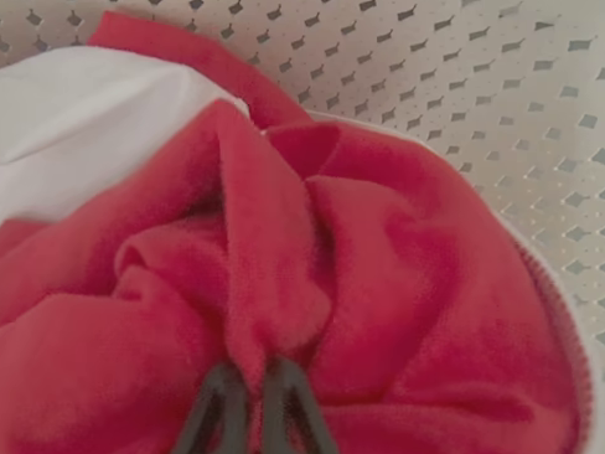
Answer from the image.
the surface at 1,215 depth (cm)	15.7
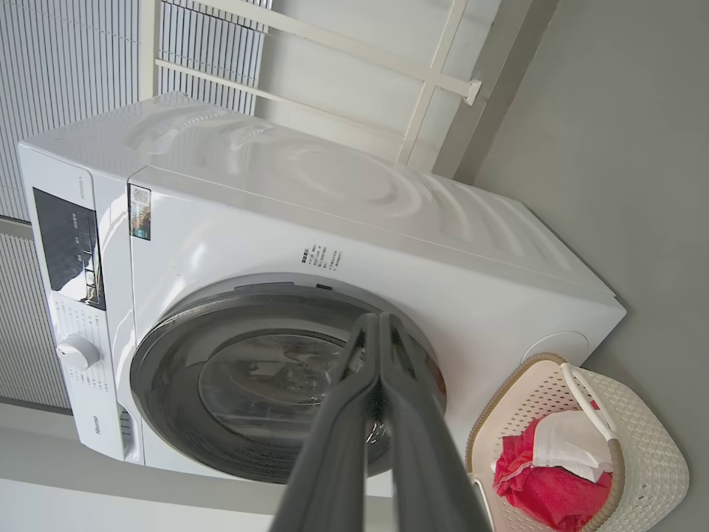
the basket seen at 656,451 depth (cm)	35.0
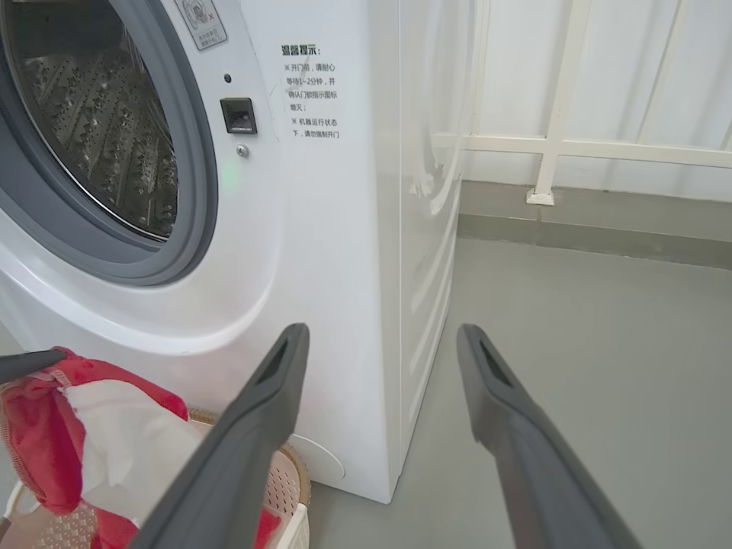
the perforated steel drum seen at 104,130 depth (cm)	52.5
